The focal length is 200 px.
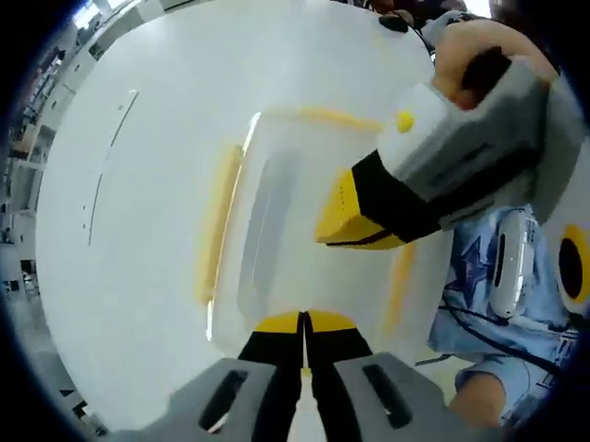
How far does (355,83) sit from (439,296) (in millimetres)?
324

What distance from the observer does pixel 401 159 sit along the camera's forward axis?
60 mm

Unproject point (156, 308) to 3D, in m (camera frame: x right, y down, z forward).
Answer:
(-0.187, 0.116, 0.181)

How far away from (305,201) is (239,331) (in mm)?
166

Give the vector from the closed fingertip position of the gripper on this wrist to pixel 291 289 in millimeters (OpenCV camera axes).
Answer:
(-6, 22, 70)

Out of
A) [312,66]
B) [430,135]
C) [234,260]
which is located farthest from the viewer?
[312,66]

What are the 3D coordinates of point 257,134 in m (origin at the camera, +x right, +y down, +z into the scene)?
(-0.049, -0.098, 0.206)

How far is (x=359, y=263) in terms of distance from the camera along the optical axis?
0.20m

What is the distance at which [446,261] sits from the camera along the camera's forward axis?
207mm

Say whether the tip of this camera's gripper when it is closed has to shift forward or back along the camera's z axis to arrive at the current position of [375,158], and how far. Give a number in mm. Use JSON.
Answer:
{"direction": "back", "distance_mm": 49}

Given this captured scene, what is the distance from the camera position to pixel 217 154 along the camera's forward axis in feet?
0.66

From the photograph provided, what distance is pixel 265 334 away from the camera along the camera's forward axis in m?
0.08

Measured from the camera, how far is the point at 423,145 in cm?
5.0

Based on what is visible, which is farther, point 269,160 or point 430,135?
point 269,160

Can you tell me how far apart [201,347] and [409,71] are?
1.793ft

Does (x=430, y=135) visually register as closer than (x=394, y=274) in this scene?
Yes

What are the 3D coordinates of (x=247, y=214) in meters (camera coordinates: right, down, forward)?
(-0.055, -0.006, 0.198)

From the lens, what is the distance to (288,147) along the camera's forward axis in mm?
207

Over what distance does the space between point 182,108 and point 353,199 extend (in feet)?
0.89

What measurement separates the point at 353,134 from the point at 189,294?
0.888 feet

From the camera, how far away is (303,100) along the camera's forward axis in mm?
214

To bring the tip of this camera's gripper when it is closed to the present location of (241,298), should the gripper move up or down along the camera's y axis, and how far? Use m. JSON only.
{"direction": "down", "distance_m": 0.035}

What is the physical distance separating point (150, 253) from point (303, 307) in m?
0.20

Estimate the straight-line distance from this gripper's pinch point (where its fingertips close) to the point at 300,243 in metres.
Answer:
0.08

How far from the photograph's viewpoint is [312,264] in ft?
0.65

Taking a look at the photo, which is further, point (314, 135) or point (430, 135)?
point (314, 135)

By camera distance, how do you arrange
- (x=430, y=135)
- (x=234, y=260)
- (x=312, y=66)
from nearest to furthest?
(x=430, y=135)
(x=234, y=260)
(x=312, y=66)
